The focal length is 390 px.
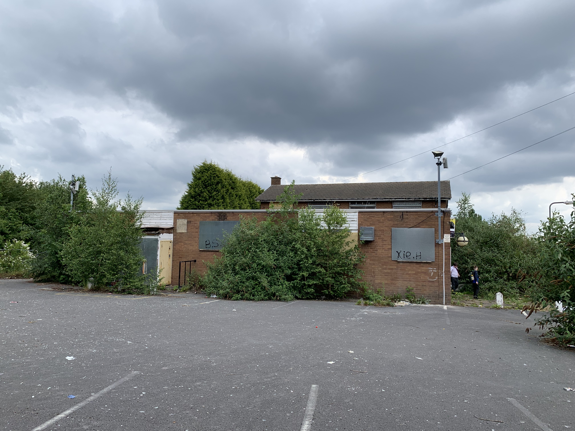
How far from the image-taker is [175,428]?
3.73 m

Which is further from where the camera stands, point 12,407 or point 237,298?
point 237,298

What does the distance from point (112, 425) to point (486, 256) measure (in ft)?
66.7

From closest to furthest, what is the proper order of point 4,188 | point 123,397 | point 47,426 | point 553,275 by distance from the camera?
point 47,426, point 123,397, point 553,275, point 4,188

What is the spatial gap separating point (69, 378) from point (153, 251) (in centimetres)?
1355

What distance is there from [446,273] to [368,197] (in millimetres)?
11220

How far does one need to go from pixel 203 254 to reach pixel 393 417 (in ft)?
49.3

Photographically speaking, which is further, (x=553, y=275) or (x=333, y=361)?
(x=553, y=275)

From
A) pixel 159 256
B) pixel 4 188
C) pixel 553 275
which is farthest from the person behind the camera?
pixel 4 188

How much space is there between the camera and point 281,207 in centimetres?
1638

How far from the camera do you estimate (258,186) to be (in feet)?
141

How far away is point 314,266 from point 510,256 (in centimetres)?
1142

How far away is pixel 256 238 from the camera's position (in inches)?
605

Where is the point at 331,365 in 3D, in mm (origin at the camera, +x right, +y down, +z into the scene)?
(668, 2280, 5984)

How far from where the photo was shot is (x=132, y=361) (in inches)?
234

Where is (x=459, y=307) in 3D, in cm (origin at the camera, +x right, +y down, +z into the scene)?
(649, 348, 1482)

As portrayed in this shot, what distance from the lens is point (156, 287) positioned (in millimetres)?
15617

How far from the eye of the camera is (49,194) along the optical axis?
1773 centimetres

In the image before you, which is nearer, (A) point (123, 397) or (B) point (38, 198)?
(A) point (123, 397)

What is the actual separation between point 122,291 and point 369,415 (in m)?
13.7

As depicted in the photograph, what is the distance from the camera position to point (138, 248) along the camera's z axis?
16.4 m

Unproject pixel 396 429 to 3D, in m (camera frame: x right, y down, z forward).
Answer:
(1.06, 2.06, 3.79)

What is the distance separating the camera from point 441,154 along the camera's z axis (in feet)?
52.4
